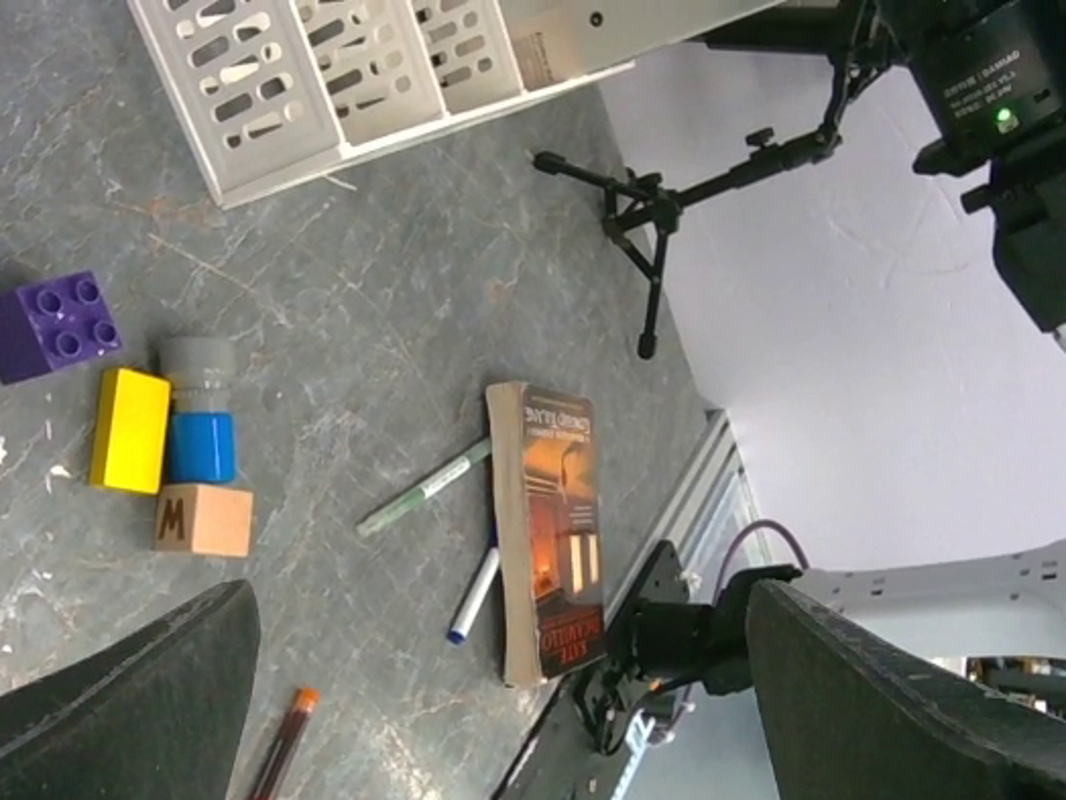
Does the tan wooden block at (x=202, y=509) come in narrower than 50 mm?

Yes.

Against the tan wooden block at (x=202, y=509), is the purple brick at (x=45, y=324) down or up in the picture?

Up.

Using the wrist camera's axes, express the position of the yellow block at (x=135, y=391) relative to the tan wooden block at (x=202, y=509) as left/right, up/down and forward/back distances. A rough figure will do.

Left 27 mm, then up 50 mm, then back 4 mm.

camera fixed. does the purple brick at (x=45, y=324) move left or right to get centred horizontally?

Right.

